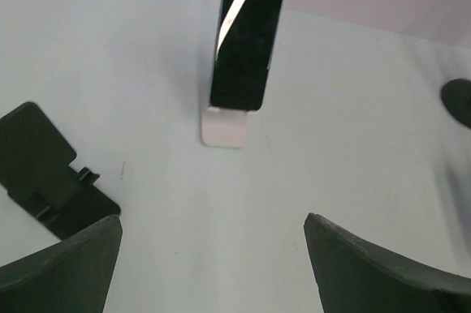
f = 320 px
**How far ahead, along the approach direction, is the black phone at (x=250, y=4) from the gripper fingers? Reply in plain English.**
That'd be 11.8 inches.

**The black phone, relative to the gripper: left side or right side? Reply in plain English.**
It's right for the black phone.

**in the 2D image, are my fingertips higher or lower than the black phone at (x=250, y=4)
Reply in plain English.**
In the 2D image, the fingertips appear lower than the black phone at (x=250, y=4).

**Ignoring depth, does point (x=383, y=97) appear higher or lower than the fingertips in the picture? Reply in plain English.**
Point (x=383, y=97) is higher in the picture.

